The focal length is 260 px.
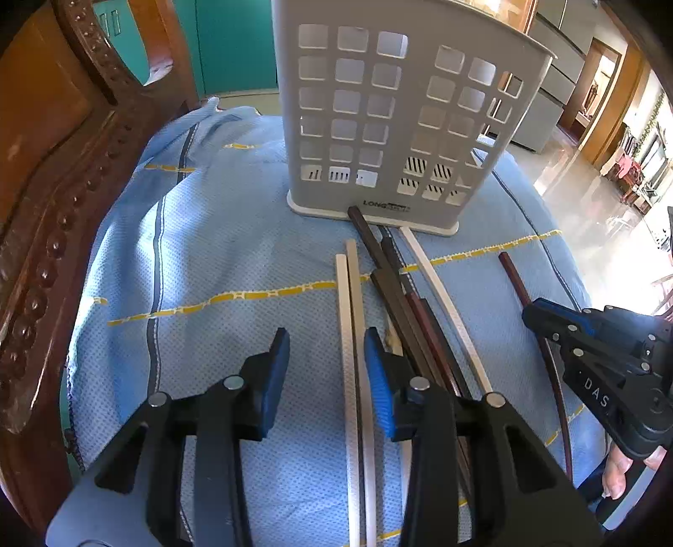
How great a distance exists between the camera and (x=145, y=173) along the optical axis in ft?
0.578

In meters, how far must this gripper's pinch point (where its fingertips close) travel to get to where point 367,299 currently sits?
0.037

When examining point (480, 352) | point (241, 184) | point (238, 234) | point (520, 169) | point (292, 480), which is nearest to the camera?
point (292, 480)

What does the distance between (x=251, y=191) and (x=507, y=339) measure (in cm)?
21.4

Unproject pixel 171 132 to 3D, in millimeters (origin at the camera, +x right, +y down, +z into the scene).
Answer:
(-137, -124, 176)

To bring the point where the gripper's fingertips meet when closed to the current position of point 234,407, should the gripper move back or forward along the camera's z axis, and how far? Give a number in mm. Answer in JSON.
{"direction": "back", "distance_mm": 69}

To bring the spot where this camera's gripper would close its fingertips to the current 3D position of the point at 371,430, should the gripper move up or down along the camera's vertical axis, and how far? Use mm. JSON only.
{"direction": "down", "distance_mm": 45}

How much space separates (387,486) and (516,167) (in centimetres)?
35.6

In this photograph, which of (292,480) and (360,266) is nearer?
(292,480)

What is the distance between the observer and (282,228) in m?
0.171

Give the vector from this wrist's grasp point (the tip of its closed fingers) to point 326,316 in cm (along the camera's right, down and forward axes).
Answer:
(0.1, -1.0, 1.2)

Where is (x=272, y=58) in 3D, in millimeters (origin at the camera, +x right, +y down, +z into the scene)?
(-277, -1105, 982)

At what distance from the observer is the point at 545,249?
182 mm

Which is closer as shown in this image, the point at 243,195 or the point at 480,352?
the point at 480,352

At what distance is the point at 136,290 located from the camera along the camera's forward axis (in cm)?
13.7

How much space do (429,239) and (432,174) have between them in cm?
5.3

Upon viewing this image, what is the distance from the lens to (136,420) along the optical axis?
1.91 inches

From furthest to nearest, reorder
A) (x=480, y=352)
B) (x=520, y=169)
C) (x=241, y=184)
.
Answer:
1. (x=520, y=169)
2. (x=241, y=184)
3. (x=480, y=352)

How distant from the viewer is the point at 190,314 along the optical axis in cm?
13.1

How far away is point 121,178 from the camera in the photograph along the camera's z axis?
107mm

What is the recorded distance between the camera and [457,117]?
0.335 ft

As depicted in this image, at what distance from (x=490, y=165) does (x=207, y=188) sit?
19.9 centimetres

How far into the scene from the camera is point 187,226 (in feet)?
0.533

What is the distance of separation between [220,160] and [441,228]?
7.46 inches

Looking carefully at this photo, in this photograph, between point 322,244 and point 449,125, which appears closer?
point 449,125

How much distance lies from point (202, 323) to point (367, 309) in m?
0.094

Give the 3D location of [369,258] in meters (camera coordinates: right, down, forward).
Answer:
(0.028, -0.009, 0.166)
